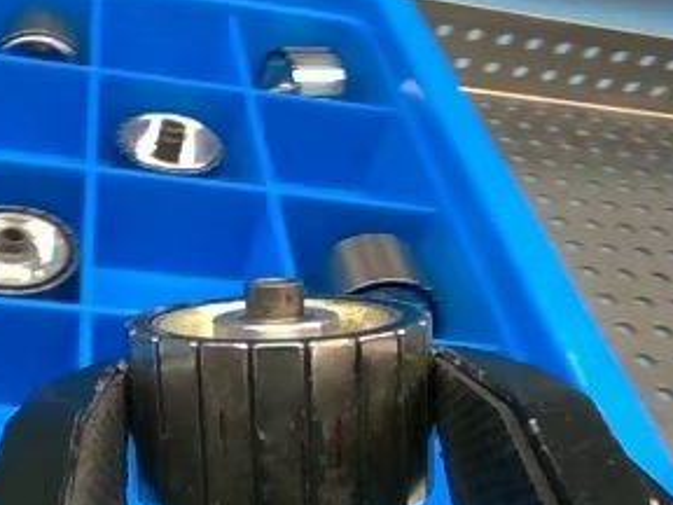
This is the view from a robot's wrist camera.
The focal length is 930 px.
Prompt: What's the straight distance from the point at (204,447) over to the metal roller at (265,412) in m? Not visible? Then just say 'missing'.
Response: Around 0.008m.

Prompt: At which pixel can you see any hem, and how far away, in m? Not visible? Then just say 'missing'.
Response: missing

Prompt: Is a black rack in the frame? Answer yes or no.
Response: No.

